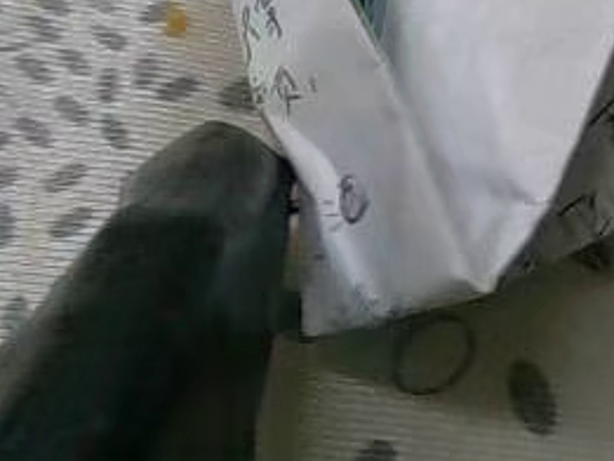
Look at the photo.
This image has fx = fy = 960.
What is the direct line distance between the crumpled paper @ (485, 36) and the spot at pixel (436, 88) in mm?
7 millimeters

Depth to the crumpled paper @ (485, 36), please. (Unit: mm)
95 millimeters

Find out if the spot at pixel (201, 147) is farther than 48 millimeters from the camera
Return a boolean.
True

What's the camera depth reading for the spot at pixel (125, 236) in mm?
80 millimeters

